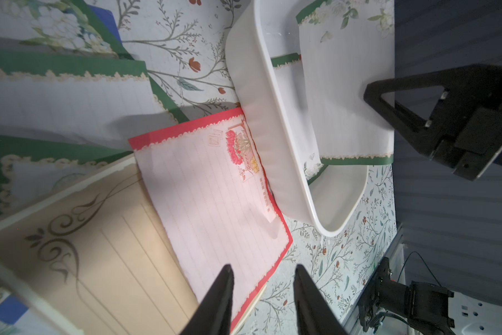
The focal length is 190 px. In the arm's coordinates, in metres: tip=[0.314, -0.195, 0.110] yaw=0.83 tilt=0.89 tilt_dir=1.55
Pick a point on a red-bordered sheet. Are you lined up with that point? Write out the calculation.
Red-bordered sheet: pixel (219, 212)
Going straight down, the gripper lands at: (198, 240)
Gap right in the image ~ 0.019 m
Gap up in the image ~ 0.018 m
Image right, in the arm's axes = (cos(yaw), sin(yaw)) = (cos(0.83), sin(0.83)) = (0.675, 0.738)
Image up, in the arm's axes = (-sin(yaw), cos(yaw)) = (-0.738, 0.675)
Move = gap right * image right + gap up * image up = 0.019 * (0.675, 0.738) + 0.018 * (-0.738, 0.675) = (0.000, 0.026) m
Goal = tip + move = (0.314, -0.195) + (0.000, 0.026) = (0.314, -0.169) m
Length of the move = sqrt(0.000**2 + 0.026**2) = 0.026 m
Lined up (within 0.02 m)? 0.026 >= 0.02, so no
